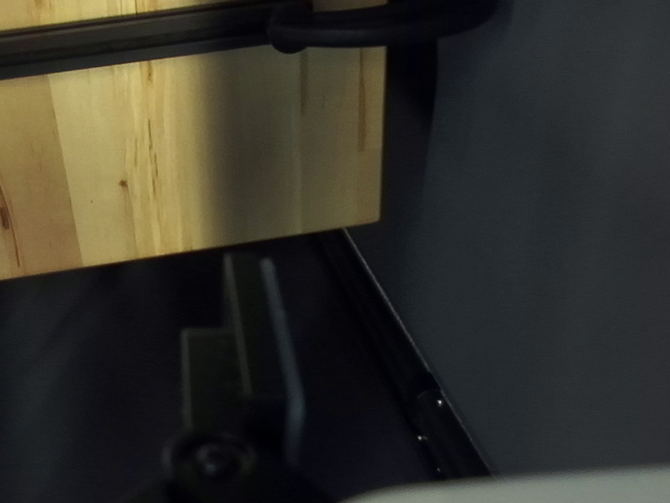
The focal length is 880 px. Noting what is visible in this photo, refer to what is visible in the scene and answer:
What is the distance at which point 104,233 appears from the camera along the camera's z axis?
523 mm

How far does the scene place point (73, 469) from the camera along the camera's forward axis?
2.162 ft

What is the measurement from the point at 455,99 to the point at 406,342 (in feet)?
0.762

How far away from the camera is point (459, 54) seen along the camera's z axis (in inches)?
23.21

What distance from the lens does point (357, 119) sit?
1.752ft

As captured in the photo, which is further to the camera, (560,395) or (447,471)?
(447,471)

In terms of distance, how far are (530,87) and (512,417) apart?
21.3cm

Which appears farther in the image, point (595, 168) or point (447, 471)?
point (447, 471)

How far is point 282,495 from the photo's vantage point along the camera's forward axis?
9.6cm

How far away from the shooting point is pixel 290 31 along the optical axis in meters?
0.451

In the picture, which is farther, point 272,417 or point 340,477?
point 340,477

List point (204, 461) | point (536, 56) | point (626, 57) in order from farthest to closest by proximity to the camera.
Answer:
point (536, 56) > point (626, 57) > point (204, 461)

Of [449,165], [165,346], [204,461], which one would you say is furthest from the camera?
[165,346]

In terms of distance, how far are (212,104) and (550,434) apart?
283 millimetres

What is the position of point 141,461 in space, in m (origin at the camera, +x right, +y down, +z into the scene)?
(-0.151, 0.164, 0.670)

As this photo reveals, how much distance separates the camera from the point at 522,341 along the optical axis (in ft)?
1.889

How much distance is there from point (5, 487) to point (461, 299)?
37.0 centimetres

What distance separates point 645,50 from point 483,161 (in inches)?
6.46

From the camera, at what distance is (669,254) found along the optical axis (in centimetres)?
43.8

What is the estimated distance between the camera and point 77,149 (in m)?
0.491

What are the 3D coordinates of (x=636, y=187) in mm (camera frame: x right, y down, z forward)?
(138, -29, 453)

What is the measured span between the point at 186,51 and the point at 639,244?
246 mm

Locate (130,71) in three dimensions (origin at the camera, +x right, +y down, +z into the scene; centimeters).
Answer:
(-11.2, -9.9, 47.8)
